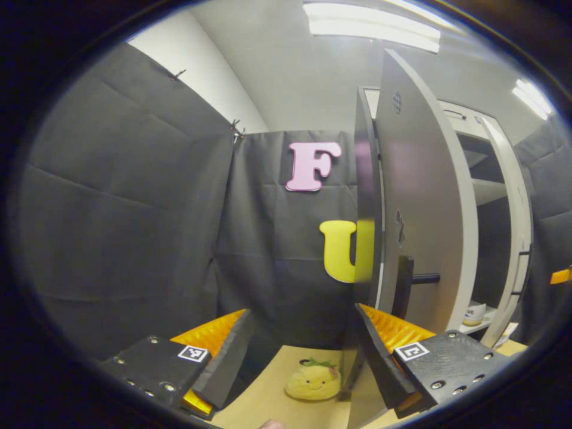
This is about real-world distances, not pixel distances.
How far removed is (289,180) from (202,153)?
0.771 feet

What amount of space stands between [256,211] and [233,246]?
109 mm

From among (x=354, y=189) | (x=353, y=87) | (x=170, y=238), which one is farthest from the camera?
(x=353, y=87)

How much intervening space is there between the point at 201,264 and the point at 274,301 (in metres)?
0.189

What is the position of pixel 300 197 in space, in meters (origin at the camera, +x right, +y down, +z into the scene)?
(0.033, -0.047, 0.456)

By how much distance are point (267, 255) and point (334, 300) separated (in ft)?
0.640

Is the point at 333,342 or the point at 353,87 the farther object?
the point at 353,87

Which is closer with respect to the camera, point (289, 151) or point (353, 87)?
point (289, 151)

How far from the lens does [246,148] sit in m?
0.528

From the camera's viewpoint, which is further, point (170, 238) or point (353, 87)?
point (353, 87)

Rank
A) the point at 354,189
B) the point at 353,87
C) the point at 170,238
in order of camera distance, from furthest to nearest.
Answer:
the point at 353,87
the point at 354,189
the point at 170,238

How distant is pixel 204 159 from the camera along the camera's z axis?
42.1 centimetres

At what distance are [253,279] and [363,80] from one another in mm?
1165

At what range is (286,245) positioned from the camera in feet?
1.403

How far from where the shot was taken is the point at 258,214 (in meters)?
0.455

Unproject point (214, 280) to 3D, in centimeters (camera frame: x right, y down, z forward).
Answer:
(-17.2, 17.4, 40.2)

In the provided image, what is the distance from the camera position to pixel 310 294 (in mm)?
393

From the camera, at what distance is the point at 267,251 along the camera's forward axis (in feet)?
1.401

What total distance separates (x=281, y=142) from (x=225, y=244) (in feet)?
1.156

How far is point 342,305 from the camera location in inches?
14.88

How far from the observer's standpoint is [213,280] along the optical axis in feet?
1.312

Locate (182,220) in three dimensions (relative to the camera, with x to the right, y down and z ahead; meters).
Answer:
(-0.214, 0.014, 0.351)

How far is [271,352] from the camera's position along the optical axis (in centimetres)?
36.9
